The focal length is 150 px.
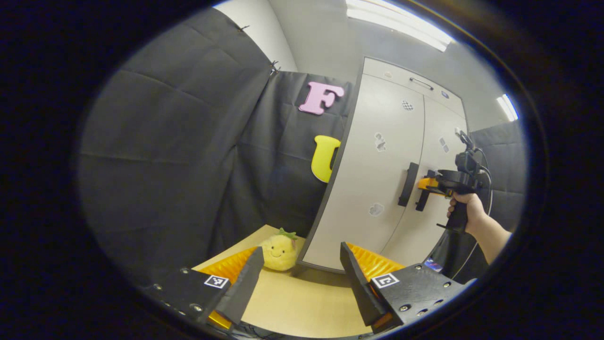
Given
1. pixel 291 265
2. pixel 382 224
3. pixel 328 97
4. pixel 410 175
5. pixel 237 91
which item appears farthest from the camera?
pixel 328 97

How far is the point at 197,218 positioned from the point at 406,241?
98.3cm

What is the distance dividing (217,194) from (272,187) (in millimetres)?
349

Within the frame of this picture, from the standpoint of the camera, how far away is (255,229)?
0.938 m

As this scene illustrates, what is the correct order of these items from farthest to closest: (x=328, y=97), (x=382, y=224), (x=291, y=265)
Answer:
(x=328, y=97)
(x=291, y=265)
(x=382, y=224)

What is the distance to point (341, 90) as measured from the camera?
0.935 metres

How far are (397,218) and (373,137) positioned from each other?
1.008 ft

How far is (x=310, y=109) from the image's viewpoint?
951mm

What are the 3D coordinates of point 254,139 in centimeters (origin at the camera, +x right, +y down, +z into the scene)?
(-30.3, -24.4, 92.0)

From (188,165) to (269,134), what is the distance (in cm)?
54.1

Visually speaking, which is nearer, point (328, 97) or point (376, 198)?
point (376, 198)

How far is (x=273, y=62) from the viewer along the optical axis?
100.8 cm

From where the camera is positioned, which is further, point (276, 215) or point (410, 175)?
point (276, 215)

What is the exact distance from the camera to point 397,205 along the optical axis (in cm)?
40.2

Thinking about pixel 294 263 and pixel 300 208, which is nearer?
pixel 294 263

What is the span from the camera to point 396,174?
406 mm

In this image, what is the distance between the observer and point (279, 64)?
1.102 m

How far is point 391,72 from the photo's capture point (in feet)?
1.315

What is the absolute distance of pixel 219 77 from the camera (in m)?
0.592

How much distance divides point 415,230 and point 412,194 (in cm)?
16.0

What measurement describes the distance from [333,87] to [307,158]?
65.9cm

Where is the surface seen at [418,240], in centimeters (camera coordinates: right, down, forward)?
(43.5, 28.6, 37.9)

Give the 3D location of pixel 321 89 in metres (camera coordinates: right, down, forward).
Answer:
(0.145, -0.702, 0.956)
